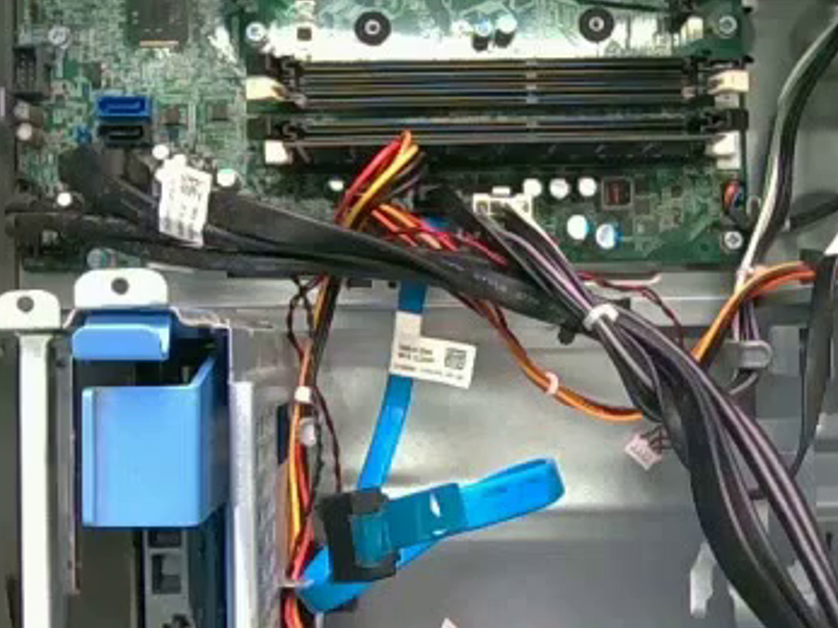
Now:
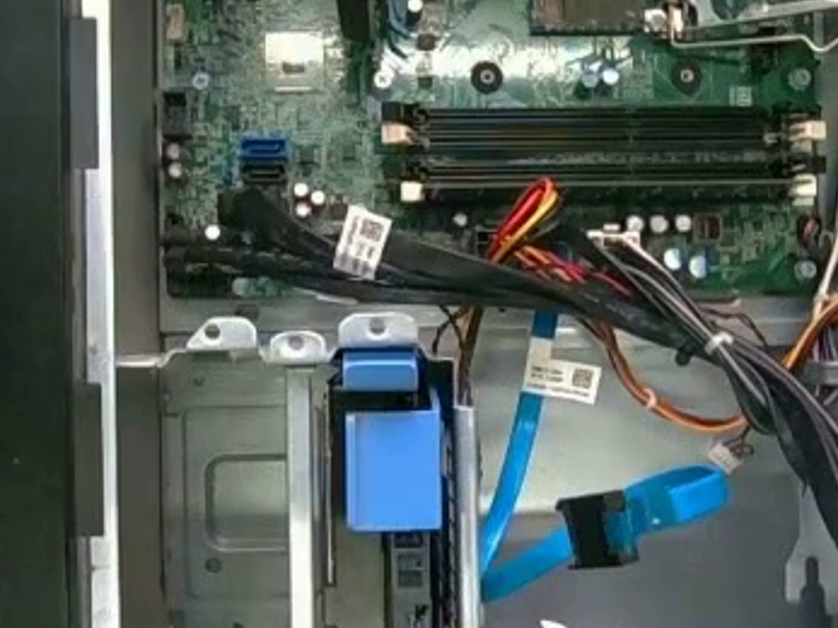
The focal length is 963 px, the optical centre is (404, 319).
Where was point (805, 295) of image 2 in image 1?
[730, 269]
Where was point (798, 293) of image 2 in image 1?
[723, 267]
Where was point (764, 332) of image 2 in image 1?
[675, 309]
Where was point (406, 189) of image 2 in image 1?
[270, 149]
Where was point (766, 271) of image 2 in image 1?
[686, 242]
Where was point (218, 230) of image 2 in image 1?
[69, 197]
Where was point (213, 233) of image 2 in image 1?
[65, 199]
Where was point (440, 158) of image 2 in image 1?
[319, 117]
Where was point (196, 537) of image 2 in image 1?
hidden
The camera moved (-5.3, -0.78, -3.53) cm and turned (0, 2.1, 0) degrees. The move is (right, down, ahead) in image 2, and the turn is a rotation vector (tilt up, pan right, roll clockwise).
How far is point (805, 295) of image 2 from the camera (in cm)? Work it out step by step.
Match in image 1: (730, 269)
Lens distortion: small
Corrected for the turn = (730, 269) rotated by (0, -2.1, 0) degrees = (691, 270)
Disparity in x = 691 - 805 = -114 px
Pixels from centre = 691 - 404 = 287 px
Depth = (focal length * move right - pixels from centre * move ahead) / disparity = (963 * (-5.3) - 287 * (-3.53)) / (-114) = (-5103.9 - (-1013.11)) / (-114) = -4090.79 / (-114) = 35.9 cm
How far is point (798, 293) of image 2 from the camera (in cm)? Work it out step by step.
Match in image 1: (723, 267)
Lens distortion: small
Corrected for the turn = (723, 267) rotated by (0, -2.1, 0) degrees = (684, 268)
Disparity in x = 684 - 798 = -114 px
Pixels from centre = 684 - 404 = 280 px
Depth = (focal length * move right - pixels from centre * move ahead) / disparity = (963 * (-5.3) - 280 * (-3.53)) / (-114) = (-5103.9 - (-988.4)) / (-114) = -4115.5 / (-114) = 36.1 cm
